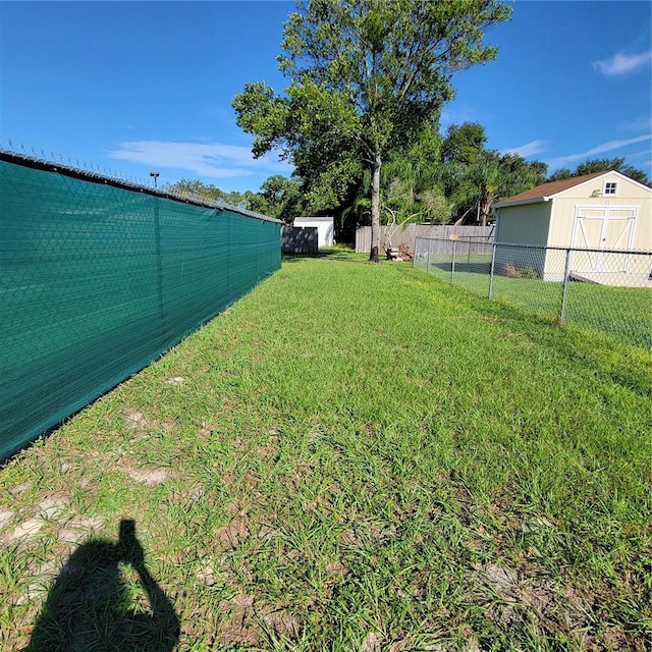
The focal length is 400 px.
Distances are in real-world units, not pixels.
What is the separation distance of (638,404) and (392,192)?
23.5 meters

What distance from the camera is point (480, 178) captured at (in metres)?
31.3

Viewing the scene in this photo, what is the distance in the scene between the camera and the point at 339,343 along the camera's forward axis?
4.68m

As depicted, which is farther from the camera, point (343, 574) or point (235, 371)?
point (235, 371)

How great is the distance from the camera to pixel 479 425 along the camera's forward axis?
274 centimetres

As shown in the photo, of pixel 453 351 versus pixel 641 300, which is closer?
pixel 453 351

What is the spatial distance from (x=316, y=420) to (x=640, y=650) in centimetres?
192

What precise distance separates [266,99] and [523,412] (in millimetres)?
16576

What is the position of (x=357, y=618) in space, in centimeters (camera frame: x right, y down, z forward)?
(11, 106, 143)

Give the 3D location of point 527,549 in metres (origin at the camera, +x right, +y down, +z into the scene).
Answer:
(0.88, 0.98, 1.74)

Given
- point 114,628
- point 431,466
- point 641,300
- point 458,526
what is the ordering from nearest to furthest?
point 114,628 < point 458,526 < point 431,466 < point 641,300

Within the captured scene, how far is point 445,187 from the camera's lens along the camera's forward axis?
1207 inches

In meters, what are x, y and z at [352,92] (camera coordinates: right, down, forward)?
(1.07, -9.26, 15.69)

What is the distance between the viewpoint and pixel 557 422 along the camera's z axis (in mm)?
2811

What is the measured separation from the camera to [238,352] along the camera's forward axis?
14.3 feet

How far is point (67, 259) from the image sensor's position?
2645 mm

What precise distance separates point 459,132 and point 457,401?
1732 inches

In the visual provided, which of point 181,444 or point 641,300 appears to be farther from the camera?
point 641,300

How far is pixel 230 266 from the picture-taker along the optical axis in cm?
723

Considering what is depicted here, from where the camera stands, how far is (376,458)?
7.77 ft

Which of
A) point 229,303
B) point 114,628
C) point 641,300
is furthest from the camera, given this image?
point 641,300

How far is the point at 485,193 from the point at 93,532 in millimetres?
35887

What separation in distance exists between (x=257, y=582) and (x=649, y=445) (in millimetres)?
2517
